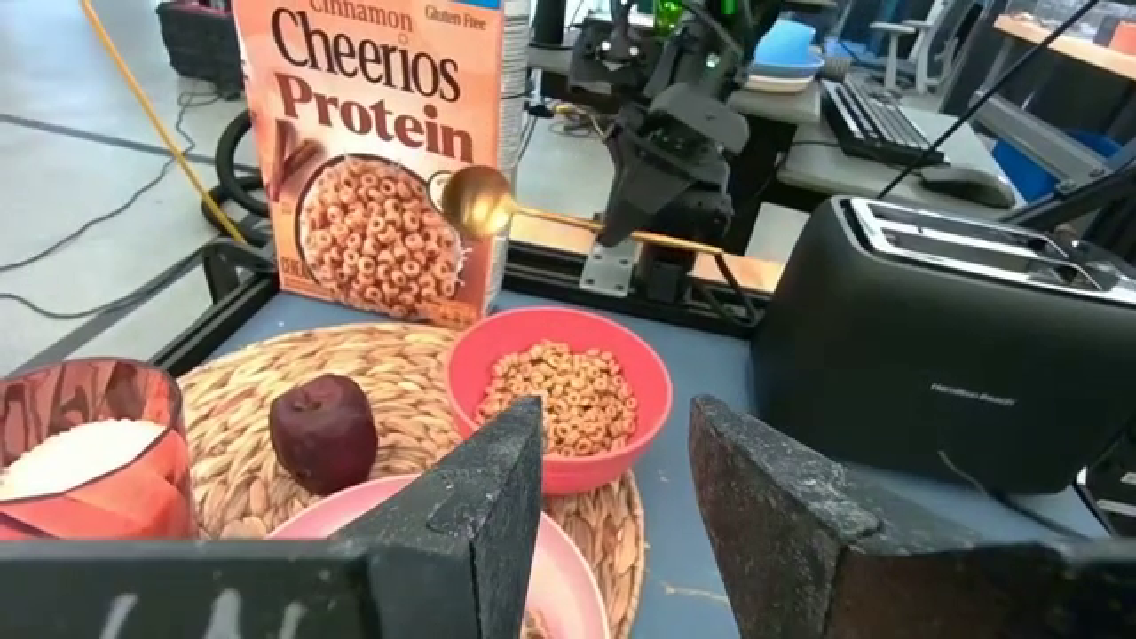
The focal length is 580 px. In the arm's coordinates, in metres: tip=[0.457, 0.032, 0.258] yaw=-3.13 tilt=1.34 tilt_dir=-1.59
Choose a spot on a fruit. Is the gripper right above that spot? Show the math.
Fruit: at (322, 423)
Going straight down, the gripper lands: below the image
Gap right in the image ≈ -0.134 m
Gap up in the image ≈ 0.162 m
Image right, in the arm's axes = (cos(yaw), sin(yaw)) = (cos(-3.13), sin(-3.13)) = (-1.000, -0.012)
Image up, in the arm's axes = (-sin(yaw), cos(yaw)) = (0.012, -1.000)
Move = gap right · image right + gap up · image up = -0.134 · (-1.000, -0.012) + 0.162 · (0.012, -1.000) = (0.136, -0.160) m
Target = tip + move = (0.457, 0.032) + (0.136, -0.160) = (0.593, -0.128) m
Distance to move = √(0.136² + (-0.160)²) = 0.210 m
Lined up (within 0.02 m)? 0.210 ≥ 0.02, so no
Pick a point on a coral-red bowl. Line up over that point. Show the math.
Coral-red bowl: at (503, 336)
Going straight down, the gripper lands: below the image
Gap right in the image ≈ -0.042 m
Gap up in the image ≈ 0.270 m
Image right, in the arm's axes = (cos(yaw), sin(yaw)) = (cos(-3.13), sin(-3.13)) = (-1.000, -0.012)
Image up, in the arm's axes = (-sin(yaw), cos(yaw)) = (0.012, -1.000)
Move = gap right · image right + gap up · image up = -0.042 · (-1.000, -0.012) + 0.270 · (0.012, -1.000) = (0.045, -0.269) m
Target = tip + move = (0.457, 0.032) + (0.045, -0.269) = (0.502, -0.237) m
Distance to move = √(0.045² + (-0.269)²) = 0.273 m
Lined up before moving (within 0.02 m)? 0.273 ≥ 0.02, so no
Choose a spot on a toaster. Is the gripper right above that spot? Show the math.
Toaster: at (945, 348)
Going straight down, the gripper lands: below the image
Gap right in the image ≈ 0.254 m
Gap up in the image ≈ 0.229 m
Image right, in the arm's axes = (cos(yaw), sin(yaw)) = (cos(-3.13), sin(-3.13)) = (-1.000, -0.012)
Image up, in the arm's axes = (-sin(yaw), cos(yaw)) = (0.012, -1.000)
Move = gap right · image right + gap up · image up = 0.254 · (-1.000, -0.012) + 0.229 · (0.012, -1.000) = (-0.251, -0.232) m
Target = tip + move = (0.457, 0.032) + (-0.251, -0.232) = (0.206, -0.200) m
Distance to move = √((-0.251)² + (-0.232)²) = 0.342 m
Lined up (within 0.02 m)? 0.342 ≥ 0.02, so no
